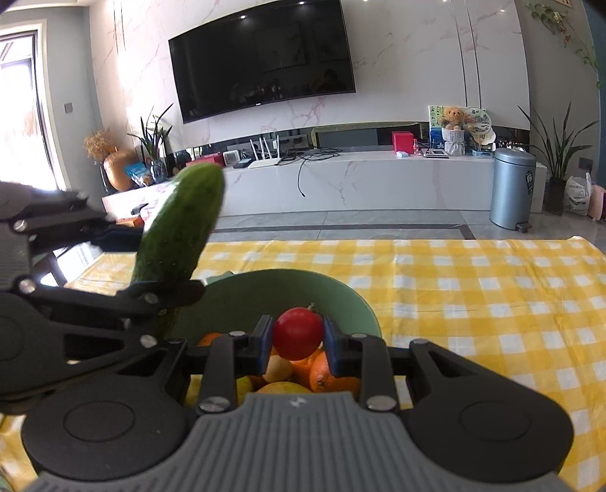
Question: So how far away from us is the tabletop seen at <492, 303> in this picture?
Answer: Depth: 29 cm.

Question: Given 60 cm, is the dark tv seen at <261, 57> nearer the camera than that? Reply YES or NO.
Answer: NO

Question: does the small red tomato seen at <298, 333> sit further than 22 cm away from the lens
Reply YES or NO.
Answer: NO

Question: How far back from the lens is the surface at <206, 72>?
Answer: 155 cm or so.

